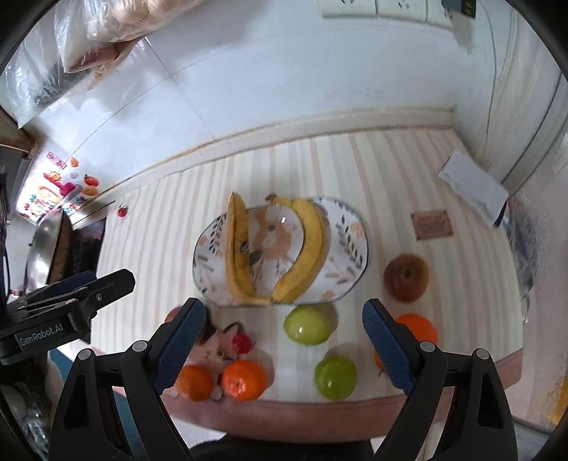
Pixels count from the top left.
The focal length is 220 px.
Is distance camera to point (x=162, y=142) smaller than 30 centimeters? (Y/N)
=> N
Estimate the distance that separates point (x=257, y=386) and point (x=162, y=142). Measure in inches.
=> roughly 20.2 inches
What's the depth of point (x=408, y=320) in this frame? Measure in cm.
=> Maybe 21.9 centimeters.
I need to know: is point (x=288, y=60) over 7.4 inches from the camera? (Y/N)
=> Y
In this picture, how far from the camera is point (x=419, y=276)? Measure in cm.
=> The depth is 22.9 centimeters.
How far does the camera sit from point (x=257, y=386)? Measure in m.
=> That's 0.247 meters.
